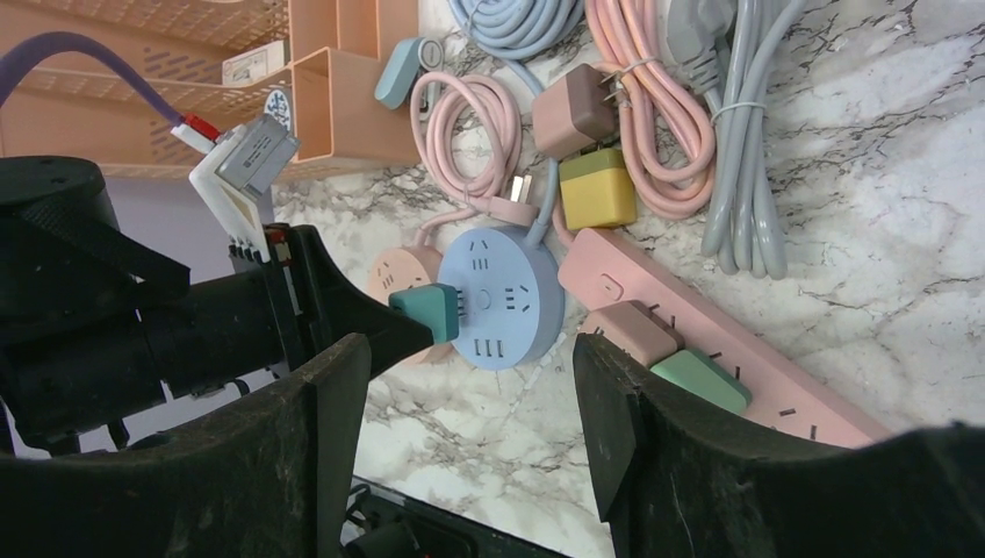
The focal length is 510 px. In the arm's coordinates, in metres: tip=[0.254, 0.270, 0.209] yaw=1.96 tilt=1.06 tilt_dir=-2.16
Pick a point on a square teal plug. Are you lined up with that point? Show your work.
Square teal plug: pixel (685, 369)
Spot straight below the gripper: (722, 297)
Error right in the picture ~ 0.005 m (measured parallel to the ground, though from here the point appears left of the landing spot)
Error up in the picture ~ -0.030 m
Picture right, in the arm's axes = (cos(yaw), sin(yaw)) = (cos(1.96), sin(1.96)) = (-0.379, 0.925)
Picture up, in the arm's axes = (-sin(yaw), cos(yaw)) = (-0.925, -0.379)
Move = error right * picture right + error up * picture up = 0.005 * (-0.379, 0.925) + (-0.030) * (-0.925, -0.379) = (0.026, 0.016) m
Target = tip + move = (0.254, 0.270) + (0.026, 0.016) = (0.280, 0.286) m
Length of the move = sqrt(0.026**2 + 0.016**2) = 0.031 m
Lined up (within 0.02 m)? 0.031 >= 0.02, so no
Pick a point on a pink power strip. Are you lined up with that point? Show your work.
Pink power strip: pixel (610, 273)
Spot straight below the gripper: (722, 297)
Error right in the picture ~ -0.055 m
Error up in the picture ~ 0.013 m
Picture right, in the arm's axes = (cos(yaw), sin(yaw)) = (cos(1.96), sin(1.96)) = (-0.379, 0.925)
Picture up, in the arm's axes = (-sin(yaw), cos(yaw)) = (-0.925, -0.379)
Move = error right * picture right + error up * picture up = -0.055 * (-0.379, 0.925) + 0.013 * (-0.925, -0.379) = (0.009, -0.056) m
Target = tip + move = (0.254, 0.270) + (0.009, -0.056) = (0.263, 0.214) m
Length of the move = sqrt(0.009**2 + (-0.056)**2) = 0.057 m
Lined up (within 0.02 m)? 0.057 >= 0.02, so no
